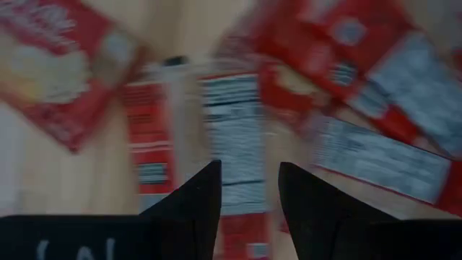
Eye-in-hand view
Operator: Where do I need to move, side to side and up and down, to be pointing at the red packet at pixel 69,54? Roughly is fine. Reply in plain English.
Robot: Slide 127 millimetres left and 51 millimetres up.
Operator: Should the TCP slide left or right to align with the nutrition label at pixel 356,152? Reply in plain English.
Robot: Pretty sure it's right.
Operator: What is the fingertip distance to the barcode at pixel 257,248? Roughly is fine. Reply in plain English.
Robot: 108 millimetres away.
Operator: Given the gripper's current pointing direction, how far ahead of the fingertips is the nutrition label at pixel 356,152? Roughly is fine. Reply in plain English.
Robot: About 64 millimetres along the axis.
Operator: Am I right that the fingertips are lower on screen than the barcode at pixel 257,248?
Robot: No.
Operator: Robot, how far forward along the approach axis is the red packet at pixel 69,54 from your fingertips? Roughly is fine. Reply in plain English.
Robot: Approx. 78 millimetres.
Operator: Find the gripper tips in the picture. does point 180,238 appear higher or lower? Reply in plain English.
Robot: In the picture, point 180,238 appears lower than the gripper tips.
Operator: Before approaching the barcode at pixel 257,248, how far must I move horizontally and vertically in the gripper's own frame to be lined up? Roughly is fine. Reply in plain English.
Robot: It's 10 millimetres right and 97 millimetres down in the gripper's frame.
